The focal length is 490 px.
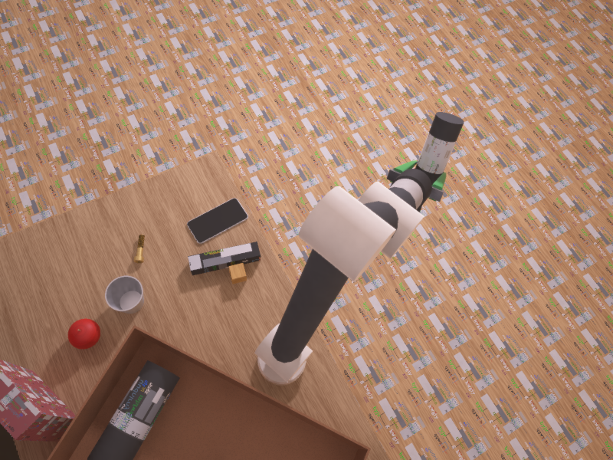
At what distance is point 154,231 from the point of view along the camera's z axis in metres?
1.353

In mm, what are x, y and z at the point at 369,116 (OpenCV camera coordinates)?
(320, -571, 2471)

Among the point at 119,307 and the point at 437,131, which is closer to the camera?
the point at 437,131

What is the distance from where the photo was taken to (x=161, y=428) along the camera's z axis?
1152 mm

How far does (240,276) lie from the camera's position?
4.209ft

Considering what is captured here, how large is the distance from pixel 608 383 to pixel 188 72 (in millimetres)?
2389

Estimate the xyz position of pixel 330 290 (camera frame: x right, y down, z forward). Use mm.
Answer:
(37, 93, 758)

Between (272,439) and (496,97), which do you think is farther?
(496,97)

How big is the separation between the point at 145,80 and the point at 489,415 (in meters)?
2.181

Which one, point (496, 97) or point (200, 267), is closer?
point (200, 267)

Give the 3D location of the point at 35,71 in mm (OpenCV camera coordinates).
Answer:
(-1327, -775, 2394)

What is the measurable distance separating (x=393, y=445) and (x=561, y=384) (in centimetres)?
75.5

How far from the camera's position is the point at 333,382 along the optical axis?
1233mm

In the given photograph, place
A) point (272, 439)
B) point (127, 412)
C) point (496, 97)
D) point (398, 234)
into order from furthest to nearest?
point (496, 97) → point (272, 439) → point (127, 412) → point (398, 234)

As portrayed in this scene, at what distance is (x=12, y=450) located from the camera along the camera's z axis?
1287 millimetres

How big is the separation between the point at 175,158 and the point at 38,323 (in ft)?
3.908

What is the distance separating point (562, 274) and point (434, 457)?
1011mm

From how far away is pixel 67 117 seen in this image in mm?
2305

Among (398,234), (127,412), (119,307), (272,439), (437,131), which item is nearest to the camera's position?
(398,234)

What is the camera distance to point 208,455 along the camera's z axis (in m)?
1.138

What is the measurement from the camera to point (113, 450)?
1046 mm

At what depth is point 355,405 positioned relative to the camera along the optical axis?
47.85 inches

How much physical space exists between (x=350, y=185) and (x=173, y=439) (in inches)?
56.84
